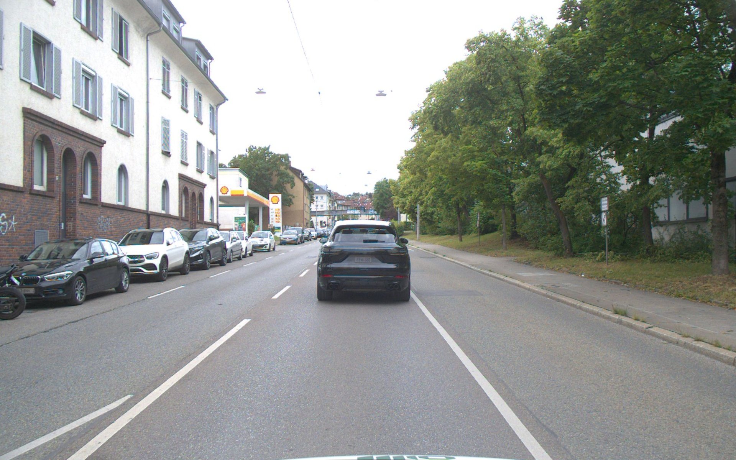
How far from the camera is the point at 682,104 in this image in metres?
11.7

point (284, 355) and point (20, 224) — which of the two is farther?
point (20, 224)

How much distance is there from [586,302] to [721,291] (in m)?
2.54

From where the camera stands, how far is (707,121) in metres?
12.8

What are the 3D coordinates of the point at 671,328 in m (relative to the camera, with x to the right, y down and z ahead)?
(4.32, 1.42, 8.98)

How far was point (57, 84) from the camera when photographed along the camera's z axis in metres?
21.3

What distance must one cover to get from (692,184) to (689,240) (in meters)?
11.2

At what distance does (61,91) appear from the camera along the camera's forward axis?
21.6 meters

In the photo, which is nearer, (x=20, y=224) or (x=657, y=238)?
(x=20, y=224)

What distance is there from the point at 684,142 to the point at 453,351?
8812 mm

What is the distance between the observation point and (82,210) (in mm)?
23131

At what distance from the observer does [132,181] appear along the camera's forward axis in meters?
28.4

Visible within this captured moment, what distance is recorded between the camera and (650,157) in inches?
648

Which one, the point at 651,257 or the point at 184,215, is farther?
the point at 184,215

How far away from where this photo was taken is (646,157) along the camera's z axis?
16308mm

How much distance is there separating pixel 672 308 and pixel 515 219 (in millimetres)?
28353

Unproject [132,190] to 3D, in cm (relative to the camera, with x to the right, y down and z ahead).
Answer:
(-1108, -155, 2832)

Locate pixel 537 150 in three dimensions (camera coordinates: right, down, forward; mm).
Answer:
(6096, -2708, 23129)

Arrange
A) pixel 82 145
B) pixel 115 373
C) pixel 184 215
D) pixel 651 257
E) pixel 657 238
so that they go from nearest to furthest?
pixel 115 373 → pixel 651 257 → pixel 82 145 → pixel 657 238 → pixel 184 215

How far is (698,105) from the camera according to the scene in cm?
1150

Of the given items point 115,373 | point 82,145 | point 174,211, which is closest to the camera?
point 115,373

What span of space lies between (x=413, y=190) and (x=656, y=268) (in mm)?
45276

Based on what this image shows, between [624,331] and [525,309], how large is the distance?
258cm
